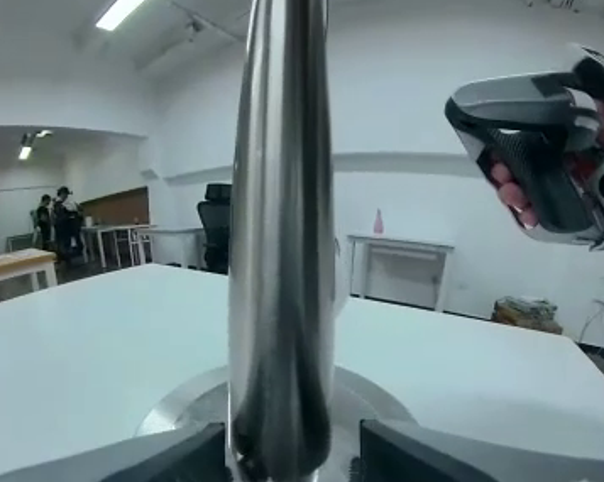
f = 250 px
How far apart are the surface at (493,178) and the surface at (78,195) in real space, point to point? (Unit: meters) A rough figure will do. approximately 7.87 m
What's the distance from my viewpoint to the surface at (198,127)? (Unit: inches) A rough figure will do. approximately 131 in
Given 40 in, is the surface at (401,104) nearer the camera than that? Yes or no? no
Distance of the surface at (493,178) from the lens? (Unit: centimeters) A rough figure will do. approximately 16 cm
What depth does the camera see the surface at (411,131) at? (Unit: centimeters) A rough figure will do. approximately 220 cm
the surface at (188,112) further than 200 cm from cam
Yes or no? yes
